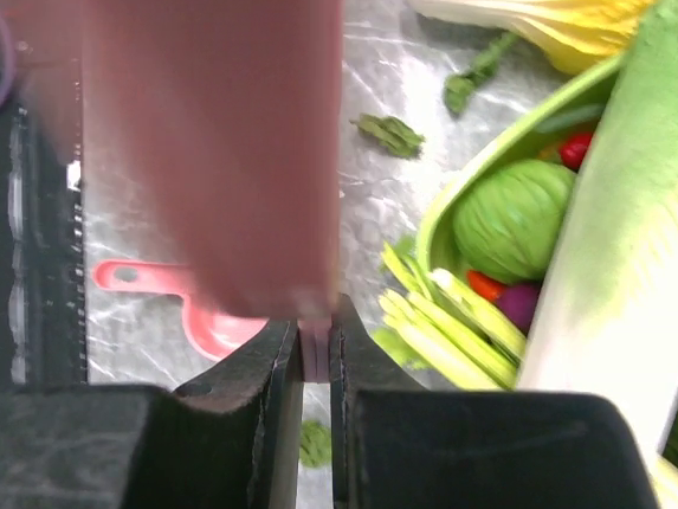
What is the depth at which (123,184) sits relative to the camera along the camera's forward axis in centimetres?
44.5

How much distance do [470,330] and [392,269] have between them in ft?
0.216

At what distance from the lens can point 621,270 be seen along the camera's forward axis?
235 millimetres

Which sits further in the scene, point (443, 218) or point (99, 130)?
point (99, 130)

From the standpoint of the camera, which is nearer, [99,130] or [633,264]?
[633,264]

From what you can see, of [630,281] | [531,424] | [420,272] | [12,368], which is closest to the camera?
[531,424]

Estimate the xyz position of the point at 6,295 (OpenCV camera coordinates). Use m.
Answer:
(-0.327, 0.040, 0.450)

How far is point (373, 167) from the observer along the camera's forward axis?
16.34 inches

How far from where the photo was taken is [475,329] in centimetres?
29.6

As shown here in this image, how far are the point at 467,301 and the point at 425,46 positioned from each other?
0.253 m

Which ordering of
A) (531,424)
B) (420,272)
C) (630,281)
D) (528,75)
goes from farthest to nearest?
(528,75), (420,272), (630,281), (531,424)

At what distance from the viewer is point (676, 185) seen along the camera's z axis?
23.8 centimetres

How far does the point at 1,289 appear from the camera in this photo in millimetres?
451

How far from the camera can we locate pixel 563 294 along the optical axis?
251mm

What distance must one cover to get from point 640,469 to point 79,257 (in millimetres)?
496

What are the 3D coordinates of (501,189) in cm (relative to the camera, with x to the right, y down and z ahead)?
(10.9, -4.3, 31.2)

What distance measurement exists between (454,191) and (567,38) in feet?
0.495

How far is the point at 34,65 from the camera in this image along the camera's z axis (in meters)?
0.461

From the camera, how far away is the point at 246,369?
0.087 metres

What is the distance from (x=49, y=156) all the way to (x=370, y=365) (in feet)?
1.590

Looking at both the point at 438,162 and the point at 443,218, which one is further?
the point at 438,162

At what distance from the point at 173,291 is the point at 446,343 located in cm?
23.7

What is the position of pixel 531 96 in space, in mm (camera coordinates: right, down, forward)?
(167, -137, 401)
